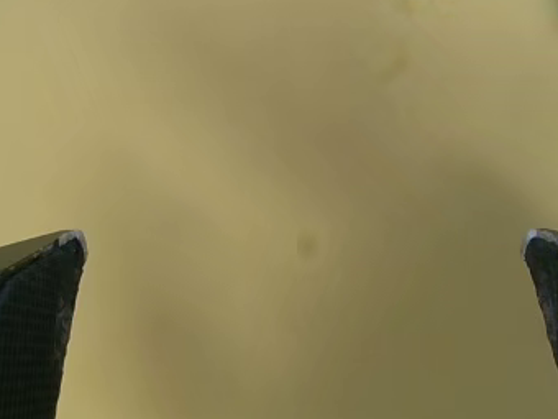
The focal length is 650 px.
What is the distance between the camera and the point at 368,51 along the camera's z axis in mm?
172

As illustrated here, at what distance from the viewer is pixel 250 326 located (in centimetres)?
14.5

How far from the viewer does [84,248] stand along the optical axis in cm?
11.0

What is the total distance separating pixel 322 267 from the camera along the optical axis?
0.151m

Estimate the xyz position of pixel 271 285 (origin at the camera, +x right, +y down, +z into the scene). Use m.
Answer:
(-0.002, 0.017, 0.150)

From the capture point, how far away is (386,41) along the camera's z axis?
173mm

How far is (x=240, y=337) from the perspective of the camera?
14.4 centimetres

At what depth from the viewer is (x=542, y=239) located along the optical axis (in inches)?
3.90

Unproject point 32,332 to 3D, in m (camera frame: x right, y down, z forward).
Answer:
(-0.031, 0.015, 0.079)

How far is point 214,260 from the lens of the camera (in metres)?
0.151

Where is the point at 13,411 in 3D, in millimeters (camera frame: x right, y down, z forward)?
(-31, 23, 73)

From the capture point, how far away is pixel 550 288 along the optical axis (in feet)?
0.317
